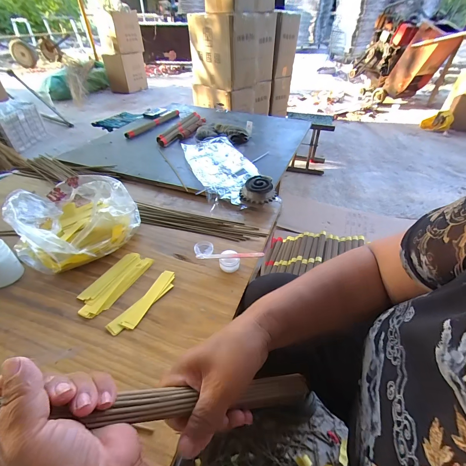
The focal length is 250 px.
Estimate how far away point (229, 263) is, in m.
0.460
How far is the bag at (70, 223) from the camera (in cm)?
51.4
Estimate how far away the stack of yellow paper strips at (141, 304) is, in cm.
41.9
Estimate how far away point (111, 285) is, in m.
0.442
